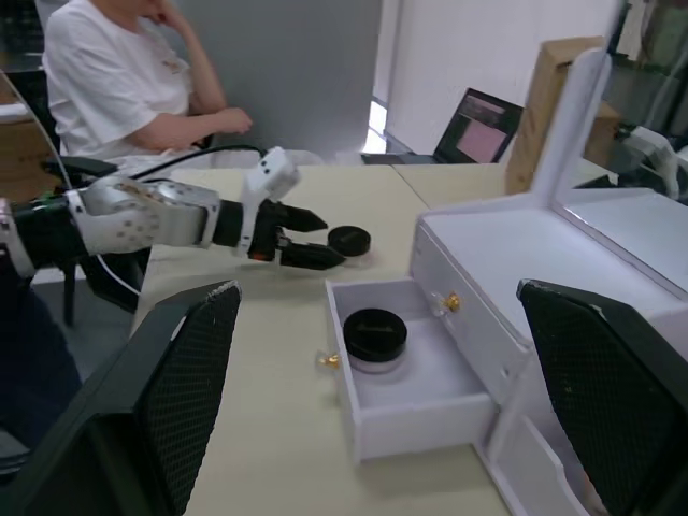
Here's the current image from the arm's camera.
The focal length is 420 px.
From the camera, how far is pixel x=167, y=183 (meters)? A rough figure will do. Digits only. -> 0.41
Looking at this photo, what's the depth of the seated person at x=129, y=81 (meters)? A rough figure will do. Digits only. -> 1.05
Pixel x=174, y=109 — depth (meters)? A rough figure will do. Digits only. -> 1.20
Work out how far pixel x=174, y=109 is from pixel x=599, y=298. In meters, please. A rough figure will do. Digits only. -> 1.30
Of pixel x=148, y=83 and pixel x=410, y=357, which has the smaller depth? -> pixel x=410, y=357
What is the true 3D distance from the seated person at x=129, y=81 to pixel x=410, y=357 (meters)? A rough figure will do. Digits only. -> 1.04
